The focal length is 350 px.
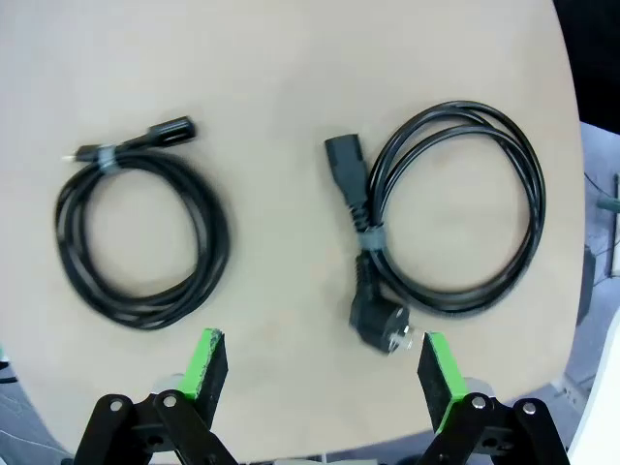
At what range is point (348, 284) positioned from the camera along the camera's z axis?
0.250 m

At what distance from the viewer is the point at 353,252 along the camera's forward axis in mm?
245

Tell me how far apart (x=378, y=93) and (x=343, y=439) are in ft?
0.964

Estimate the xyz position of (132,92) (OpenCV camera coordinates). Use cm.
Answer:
(-12.6, -10.4, 20.9)

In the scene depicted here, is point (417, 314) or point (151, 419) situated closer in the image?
point (151, 419)

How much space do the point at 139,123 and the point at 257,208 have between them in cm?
10.4

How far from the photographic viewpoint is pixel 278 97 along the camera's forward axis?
0.217 metres

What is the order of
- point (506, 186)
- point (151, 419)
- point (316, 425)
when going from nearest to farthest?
point (151, 419), point (506, 186), point (316, 425)

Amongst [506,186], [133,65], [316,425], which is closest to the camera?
[133,65]

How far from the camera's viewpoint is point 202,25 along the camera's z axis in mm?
201

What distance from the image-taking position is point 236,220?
0.235 m

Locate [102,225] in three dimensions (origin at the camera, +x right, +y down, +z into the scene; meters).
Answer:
(-0.157, -0.011, 0.231)

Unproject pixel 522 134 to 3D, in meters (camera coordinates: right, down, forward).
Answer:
(0.158, -0.080, 0.220)

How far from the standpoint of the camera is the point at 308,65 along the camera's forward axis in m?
0.212

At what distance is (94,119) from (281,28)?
149 mm

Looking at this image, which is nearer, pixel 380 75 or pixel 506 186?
pixel 380 75

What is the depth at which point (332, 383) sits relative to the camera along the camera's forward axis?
0.272 meters

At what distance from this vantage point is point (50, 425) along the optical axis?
0.931ft

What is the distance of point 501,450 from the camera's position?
0.268 ft

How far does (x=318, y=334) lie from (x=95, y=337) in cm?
19.2

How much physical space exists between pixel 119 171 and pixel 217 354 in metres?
0.171

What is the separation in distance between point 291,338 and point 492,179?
0.195 metres
